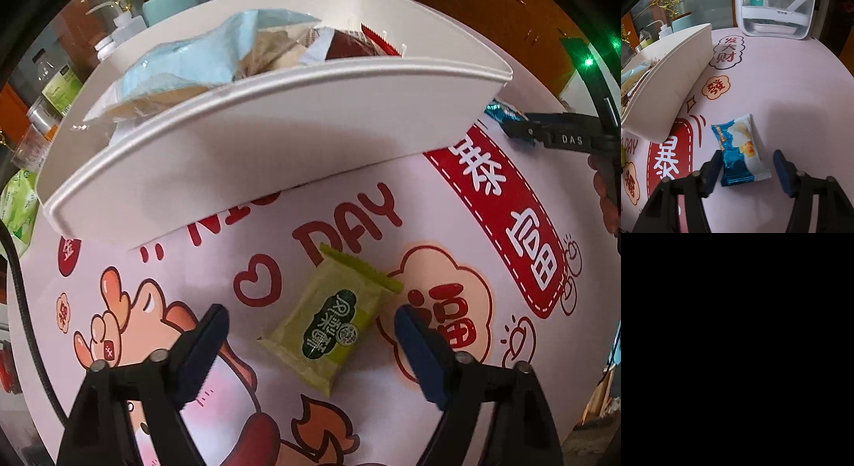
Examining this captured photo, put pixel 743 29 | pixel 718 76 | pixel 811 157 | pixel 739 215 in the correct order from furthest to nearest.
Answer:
1. pixel 743 29
2. pixel 718 76
3. pixel 811 157
4. pixel 739 215

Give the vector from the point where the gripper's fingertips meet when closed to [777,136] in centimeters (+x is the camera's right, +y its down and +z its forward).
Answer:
(3.5, -2.0, 0.2)

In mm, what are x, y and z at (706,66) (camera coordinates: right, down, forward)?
(-68, -109, 214)

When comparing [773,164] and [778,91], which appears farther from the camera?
[778,91]

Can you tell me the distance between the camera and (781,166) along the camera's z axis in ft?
0.27

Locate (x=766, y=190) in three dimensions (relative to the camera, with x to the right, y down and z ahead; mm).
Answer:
(31, 82, 97)

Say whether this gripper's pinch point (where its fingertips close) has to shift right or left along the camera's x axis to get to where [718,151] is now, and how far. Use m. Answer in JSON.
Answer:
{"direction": "left", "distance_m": 0.033}

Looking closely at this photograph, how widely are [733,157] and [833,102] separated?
0.20 meters

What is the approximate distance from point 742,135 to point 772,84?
0.353 ft

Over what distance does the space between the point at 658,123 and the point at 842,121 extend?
0.28m

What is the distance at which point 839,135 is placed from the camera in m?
0.11

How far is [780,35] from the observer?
277 mm

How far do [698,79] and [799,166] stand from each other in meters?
0.22

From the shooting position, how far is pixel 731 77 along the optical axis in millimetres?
187

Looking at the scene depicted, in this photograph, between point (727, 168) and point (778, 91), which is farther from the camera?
point (778, 91)

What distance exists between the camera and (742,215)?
84 mm

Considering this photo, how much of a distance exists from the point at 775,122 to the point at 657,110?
0.15m

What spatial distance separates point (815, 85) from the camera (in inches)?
6.55

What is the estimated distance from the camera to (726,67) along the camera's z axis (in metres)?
0.20

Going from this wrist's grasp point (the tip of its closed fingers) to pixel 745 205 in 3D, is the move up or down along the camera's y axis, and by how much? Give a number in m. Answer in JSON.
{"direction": "down", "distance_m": 0.052}

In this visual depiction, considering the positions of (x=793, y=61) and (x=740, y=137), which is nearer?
(x=740, y=137)

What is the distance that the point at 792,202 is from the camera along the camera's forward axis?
0.09 m

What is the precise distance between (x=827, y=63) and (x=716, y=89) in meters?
0.31

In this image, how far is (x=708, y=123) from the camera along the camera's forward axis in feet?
0.48

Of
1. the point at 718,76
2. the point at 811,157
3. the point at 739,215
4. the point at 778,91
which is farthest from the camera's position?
the point at 718,76

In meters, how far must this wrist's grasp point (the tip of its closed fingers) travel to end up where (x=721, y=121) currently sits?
0.06

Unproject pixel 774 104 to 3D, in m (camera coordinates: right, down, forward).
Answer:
(0.053, -0.017, 0.151)
